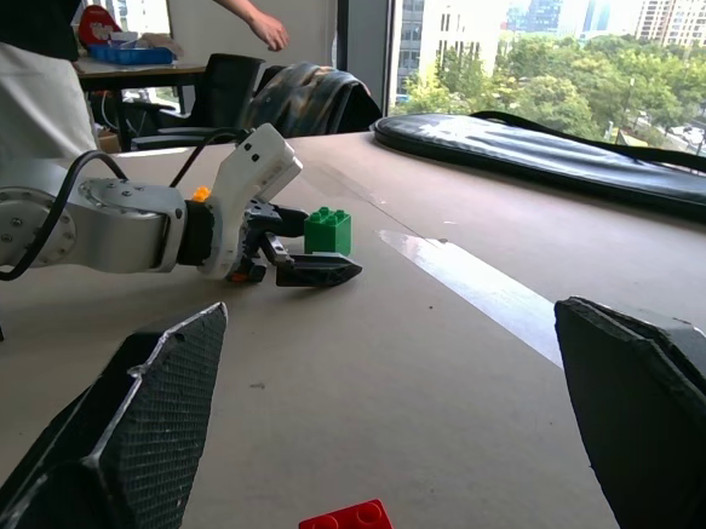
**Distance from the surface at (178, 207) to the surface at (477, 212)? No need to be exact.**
About 33cm apart.

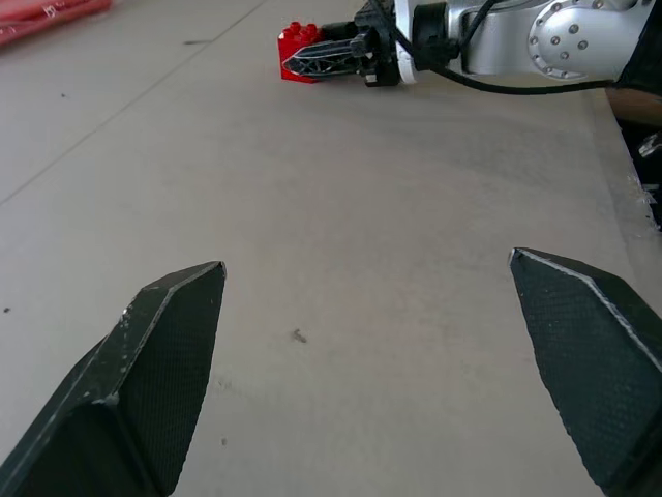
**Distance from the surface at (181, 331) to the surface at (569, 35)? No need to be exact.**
About 29cm apart.

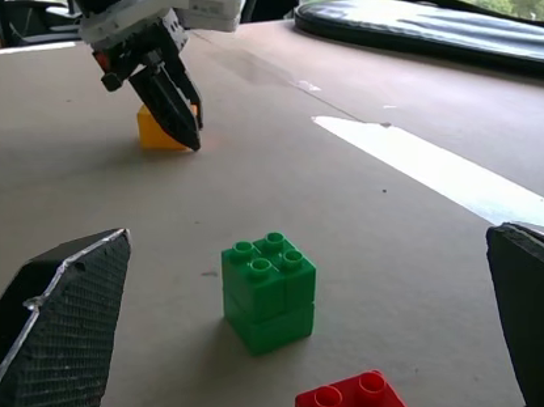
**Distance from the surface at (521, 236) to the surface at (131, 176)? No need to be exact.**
About 32cm apart.

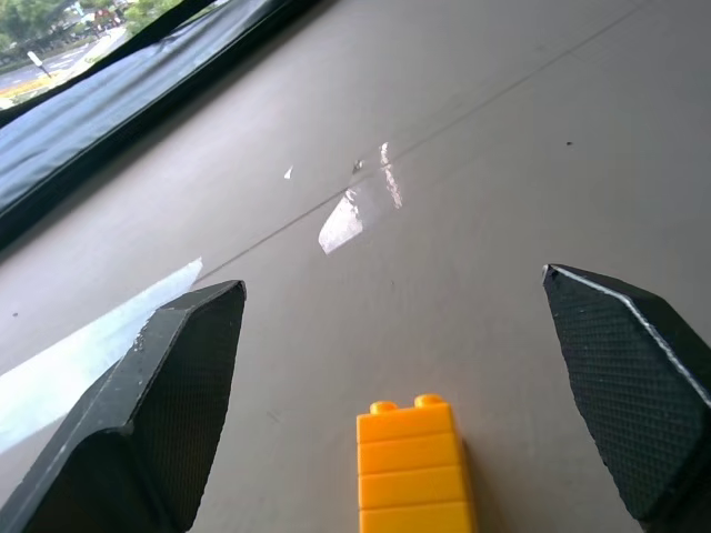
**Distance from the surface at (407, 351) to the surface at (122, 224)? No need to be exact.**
About 29cm apart.

